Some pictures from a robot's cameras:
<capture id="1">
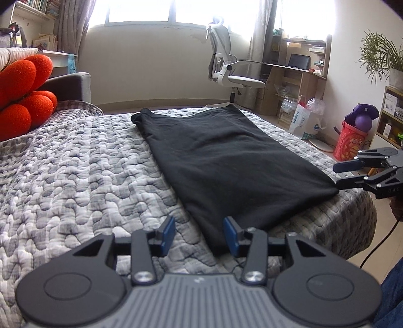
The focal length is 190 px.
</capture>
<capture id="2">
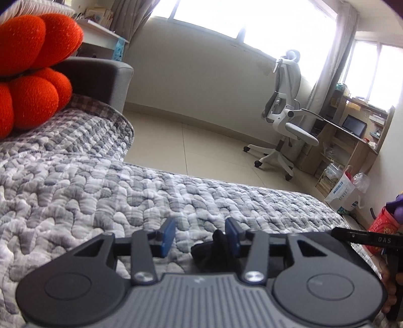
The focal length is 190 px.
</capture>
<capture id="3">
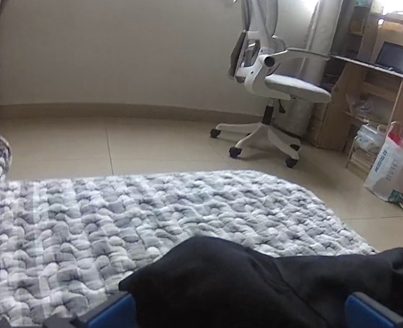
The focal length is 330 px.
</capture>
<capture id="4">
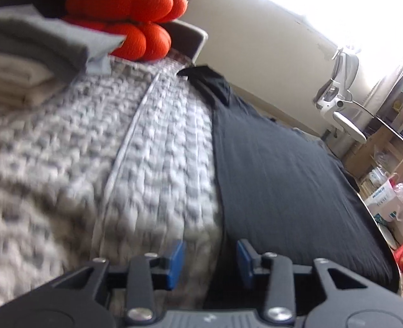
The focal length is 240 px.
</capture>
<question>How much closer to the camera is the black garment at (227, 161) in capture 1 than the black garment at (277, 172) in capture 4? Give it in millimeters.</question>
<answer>157 millimetres</answer>
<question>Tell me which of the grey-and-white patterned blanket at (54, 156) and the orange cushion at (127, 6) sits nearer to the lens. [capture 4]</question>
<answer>the grey-and-white patterned blanket</answer>
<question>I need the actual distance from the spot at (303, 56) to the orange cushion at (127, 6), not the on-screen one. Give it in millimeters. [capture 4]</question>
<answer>2191 millimetres</answer>
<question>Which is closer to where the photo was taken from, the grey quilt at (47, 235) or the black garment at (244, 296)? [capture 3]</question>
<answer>the black garment</answer>
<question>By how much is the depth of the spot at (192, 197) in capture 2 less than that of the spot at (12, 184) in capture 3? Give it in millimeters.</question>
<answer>149 millimetres</answer>
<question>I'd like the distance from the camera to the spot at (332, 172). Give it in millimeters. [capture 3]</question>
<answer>1932 millimetres</answer>
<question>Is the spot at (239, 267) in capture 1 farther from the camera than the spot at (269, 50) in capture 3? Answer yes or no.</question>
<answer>no</answer>
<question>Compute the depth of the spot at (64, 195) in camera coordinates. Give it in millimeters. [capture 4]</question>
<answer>200 millimetres</answer>
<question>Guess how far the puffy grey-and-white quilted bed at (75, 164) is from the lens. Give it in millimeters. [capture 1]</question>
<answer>232 millimetres</answer>
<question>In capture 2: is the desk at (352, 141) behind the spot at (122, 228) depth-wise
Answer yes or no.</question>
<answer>yes</answer>
